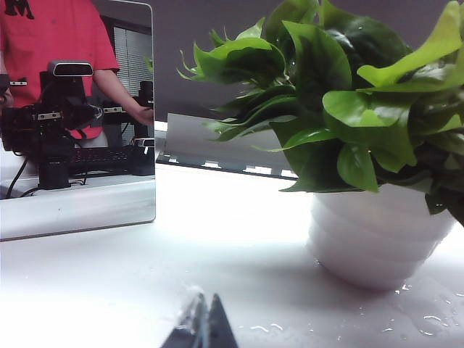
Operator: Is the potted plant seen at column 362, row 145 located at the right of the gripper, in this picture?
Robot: Yep.
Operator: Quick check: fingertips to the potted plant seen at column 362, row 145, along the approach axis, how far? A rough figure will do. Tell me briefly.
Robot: 13 centimetres or so.
